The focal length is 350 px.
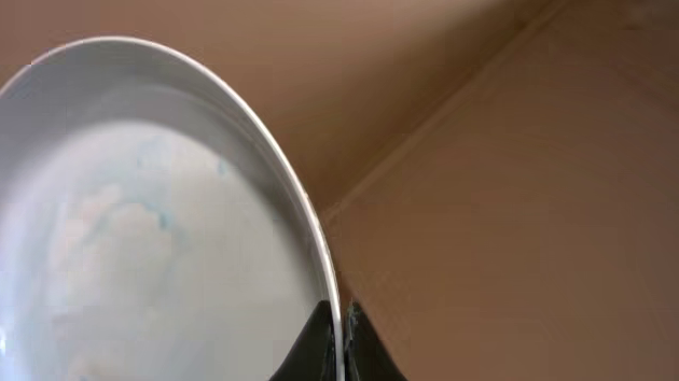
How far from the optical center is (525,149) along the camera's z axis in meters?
0.647

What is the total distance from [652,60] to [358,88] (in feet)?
1.589

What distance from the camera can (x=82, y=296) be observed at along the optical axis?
14.1 cm

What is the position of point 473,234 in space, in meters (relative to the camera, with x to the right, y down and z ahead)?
(0.254, 0.083, 0.662)

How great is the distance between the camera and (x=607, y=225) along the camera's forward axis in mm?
552

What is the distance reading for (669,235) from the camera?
1.663 ft

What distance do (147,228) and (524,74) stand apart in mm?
742

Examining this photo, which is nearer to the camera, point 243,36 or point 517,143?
point 243,36

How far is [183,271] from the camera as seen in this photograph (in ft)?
0.416

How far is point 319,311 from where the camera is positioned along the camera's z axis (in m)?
0.084

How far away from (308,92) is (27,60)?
1.175 feet

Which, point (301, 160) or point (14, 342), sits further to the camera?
point (301, 160)

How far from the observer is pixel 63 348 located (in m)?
0.143

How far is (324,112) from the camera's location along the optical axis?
2.078 ft

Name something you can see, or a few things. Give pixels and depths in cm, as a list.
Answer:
- smeared plate (149, 233): 13.1 cm

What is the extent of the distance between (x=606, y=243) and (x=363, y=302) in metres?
0.451

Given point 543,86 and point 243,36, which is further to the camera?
point 543,86

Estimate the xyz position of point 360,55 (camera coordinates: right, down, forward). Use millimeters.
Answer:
(34, -222, 571)
